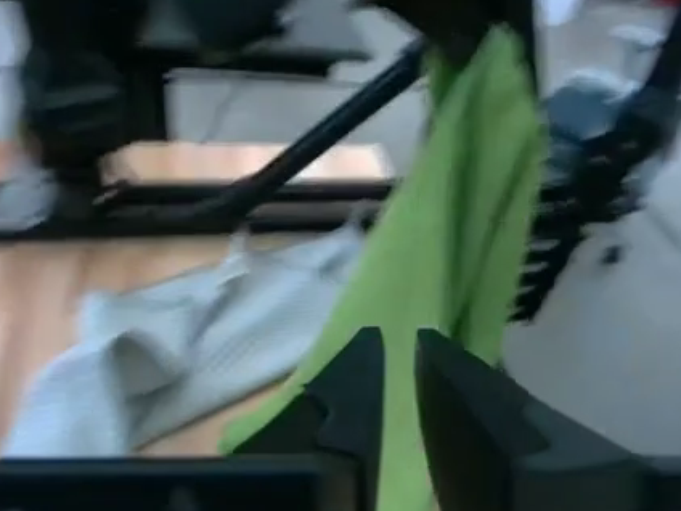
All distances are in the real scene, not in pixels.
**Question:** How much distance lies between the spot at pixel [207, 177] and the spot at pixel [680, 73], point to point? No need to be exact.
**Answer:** 536 millimetres

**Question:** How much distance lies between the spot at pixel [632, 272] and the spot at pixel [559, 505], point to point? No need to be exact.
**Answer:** 2229 millimetres

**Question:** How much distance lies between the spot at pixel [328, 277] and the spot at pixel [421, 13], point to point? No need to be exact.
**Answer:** 361 millimetres

